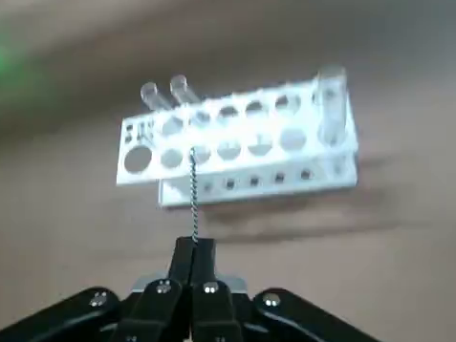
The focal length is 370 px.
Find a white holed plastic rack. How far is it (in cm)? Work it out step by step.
Pixel: (284, 138)
Edges: (119, 158), (355, 129)
Size in pixels = √((355 - 119)² + (158 - 129)²) = 238 px
Actual size ≈ 22.1 cm
Distance from the camera = focal length × actual size / size in pixels = 370 × 22.1 / 238 = 34.4 cm
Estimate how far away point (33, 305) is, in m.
0.440
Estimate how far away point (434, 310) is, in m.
0.310
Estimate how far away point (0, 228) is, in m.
0.505
